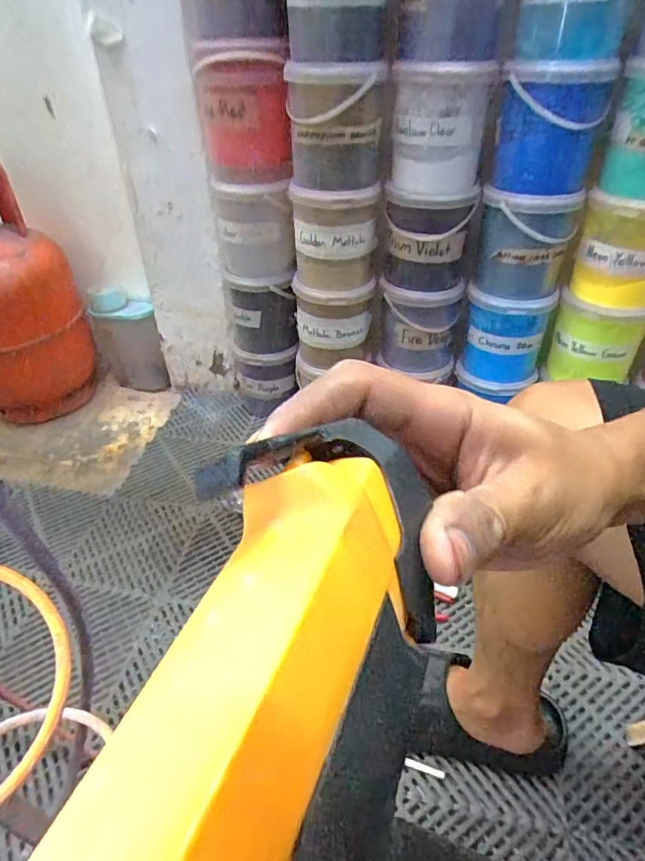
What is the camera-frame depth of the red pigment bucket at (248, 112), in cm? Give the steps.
Opposite edges: (238, 43), (246, 184)
Real span across the view ≈ 24.6 cm
Span in pixels = √((246 − 238)² + (184 − 43)²) = 141 px
Focal length ≈ 520 px
Depth = focal length × real span / span in pixels = 520 × 24.6 / 141 = 90.7 cm
